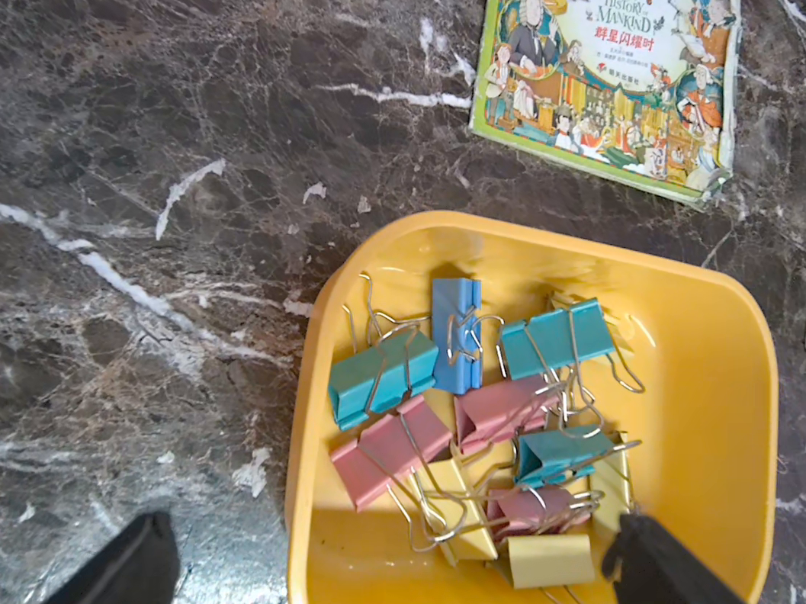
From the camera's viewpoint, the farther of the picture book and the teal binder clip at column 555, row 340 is the picture book.
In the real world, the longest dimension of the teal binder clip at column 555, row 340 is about 2.1 inches.
